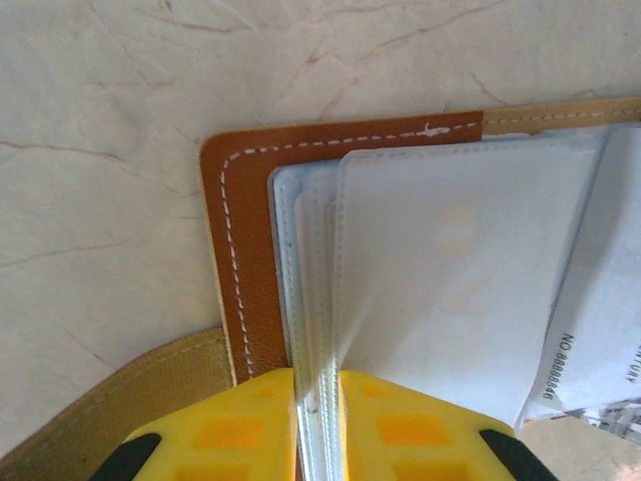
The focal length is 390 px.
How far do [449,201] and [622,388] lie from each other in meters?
0.09

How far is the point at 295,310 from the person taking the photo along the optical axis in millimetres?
84

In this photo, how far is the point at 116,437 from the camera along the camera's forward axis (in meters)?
0.08

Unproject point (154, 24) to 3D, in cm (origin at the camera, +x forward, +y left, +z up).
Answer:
(6.3, 2.6, 3.5)

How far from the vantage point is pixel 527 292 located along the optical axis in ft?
0.31

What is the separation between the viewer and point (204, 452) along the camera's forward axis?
2.31 inches

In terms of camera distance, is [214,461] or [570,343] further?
[570,343]

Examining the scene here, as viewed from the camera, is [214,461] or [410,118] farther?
[410,118]

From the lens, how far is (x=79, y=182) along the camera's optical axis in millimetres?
69

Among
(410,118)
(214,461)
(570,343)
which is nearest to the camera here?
(214,461)

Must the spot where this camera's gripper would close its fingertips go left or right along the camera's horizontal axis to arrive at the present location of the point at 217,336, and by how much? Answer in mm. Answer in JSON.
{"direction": "left", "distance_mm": 22}

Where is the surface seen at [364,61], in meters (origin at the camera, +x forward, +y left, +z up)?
(0.074, -0.009, 0.034)

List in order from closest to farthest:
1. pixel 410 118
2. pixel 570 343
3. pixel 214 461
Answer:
pixel 214 461
pixel 410 118
pixel 570 343

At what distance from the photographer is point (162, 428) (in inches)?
2.56

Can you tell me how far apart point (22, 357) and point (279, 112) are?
70 millimetres

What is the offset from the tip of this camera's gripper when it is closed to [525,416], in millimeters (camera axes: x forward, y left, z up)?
(21, -61, -16)

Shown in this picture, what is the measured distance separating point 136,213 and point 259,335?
36mm

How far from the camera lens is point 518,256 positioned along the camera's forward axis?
90 mm

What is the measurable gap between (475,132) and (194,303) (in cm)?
7.0

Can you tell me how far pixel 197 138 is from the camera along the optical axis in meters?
0.07

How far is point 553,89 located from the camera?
8.8 centimetres

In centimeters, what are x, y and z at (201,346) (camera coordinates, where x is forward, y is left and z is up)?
(8.5, 2.5, -2.3)

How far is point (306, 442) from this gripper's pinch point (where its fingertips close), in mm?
17

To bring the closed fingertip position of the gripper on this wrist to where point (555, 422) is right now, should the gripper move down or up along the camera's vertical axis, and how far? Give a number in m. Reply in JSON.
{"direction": "down", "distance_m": 0.031}

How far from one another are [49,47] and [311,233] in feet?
0.17

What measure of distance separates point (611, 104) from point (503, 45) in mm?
34

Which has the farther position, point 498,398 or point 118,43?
point 498,398
